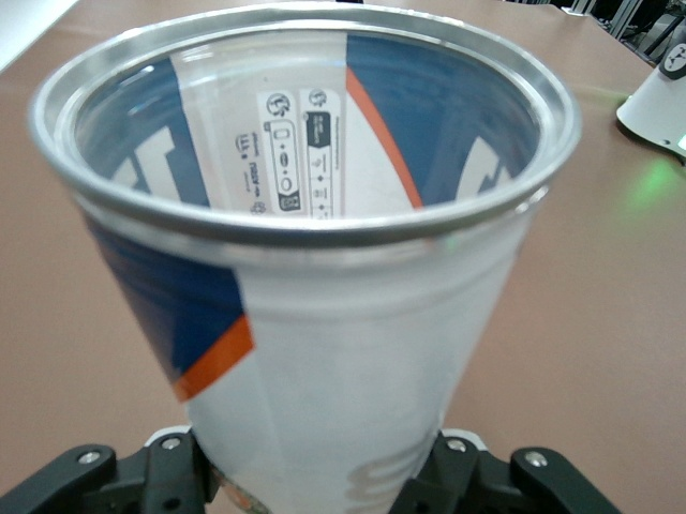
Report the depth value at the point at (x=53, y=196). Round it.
Roughly 0.41 metres.
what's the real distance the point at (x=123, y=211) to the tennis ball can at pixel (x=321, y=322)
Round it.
approx 0.04 metres
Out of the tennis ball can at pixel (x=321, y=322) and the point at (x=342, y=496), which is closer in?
The nearer one is the tennis ball can at pixel (x=321, y=322).
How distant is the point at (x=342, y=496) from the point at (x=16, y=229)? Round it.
Roughly 0.41 metres in a straight line.
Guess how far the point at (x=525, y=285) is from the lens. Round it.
0.42 metres from the camera.
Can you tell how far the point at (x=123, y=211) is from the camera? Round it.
Approximately 0.06 metres.
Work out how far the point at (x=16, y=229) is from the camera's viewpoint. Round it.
The camera is 0.37 metres from the point at (x=16, y=229).
